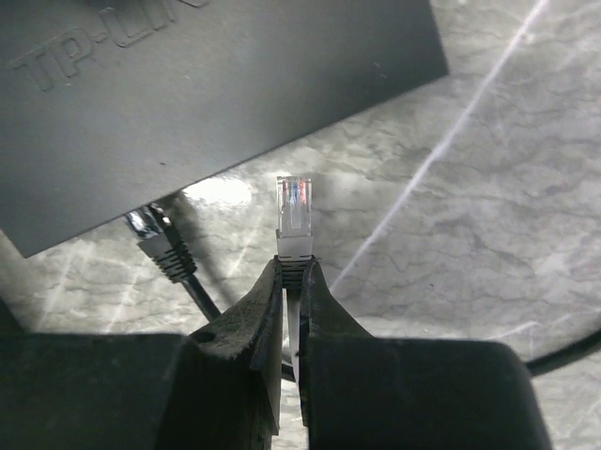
1. Which is farther from the spot the photo was taken from, the TP-Link switch at pixel x=236, y=94 or the spot at x=343, y=207? Answer "None" if you can't see it.
the spot at x=343, y=207
2. At which pixel can you see the marble table, and how far away, in meters? Answer "None" if you can't see it.
x=488, y=244, 0.150 meters
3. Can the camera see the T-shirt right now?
nope
4. Where in the image can you see a plug? Answer "None" if you can't see it.
x=293, y=206
5. Point to a black-booted connector, then give the depth in meters. Answer "None" if you can't see it.
x=155, y=235, 0.139 meters
